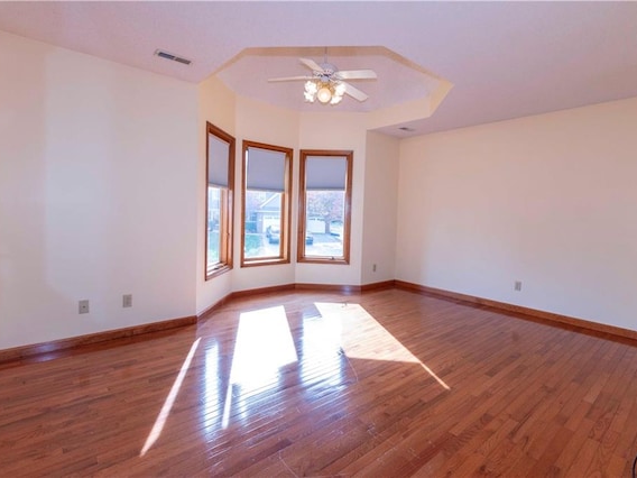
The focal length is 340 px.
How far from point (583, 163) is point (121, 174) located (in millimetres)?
5103

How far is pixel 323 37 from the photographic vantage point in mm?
2657

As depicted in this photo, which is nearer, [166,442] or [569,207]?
[166,442]

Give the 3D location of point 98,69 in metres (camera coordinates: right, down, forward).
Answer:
(-1.98, -1.53, 3.18)

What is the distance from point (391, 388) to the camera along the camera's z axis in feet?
8.35

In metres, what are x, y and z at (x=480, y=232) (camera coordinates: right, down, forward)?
(2.40, -0.09, 5.01)

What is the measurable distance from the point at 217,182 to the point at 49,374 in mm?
2613

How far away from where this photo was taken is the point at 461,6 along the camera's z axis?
2.21m

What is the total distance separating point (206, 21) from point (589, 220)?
14.7 feet

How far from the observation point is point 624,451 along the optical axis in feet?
6.24

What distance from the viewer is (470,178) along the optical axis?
5.11 meters

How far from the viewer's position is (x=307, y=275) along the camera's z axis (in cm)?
567

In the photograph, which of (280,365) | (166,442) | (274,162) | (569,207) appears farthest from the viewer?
(274,162)

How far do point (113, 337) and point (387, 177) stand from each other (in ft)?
14.6

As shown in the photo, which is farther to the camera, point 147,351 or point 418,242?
point 418,242

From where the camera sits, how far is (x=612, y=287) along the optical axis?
3.82m

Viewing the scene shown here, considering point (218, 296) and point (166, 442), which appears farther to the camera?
point (218, 296)

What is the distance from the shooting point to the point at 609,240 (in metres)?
3.83

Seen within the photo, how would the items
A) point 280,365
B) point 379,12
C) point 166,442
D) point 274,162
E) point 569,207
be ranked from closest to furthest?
point 166,442 < point 379,12 < point 280,365 < point 569,207 < point 274,162

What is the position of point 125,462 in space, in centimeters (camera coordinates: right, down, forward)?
(-98, 114, 179)

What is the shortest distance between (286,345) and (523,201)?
364 cm

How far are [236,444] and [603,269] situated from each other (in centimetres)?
431

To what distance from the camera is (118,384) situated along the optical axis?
2.57 m
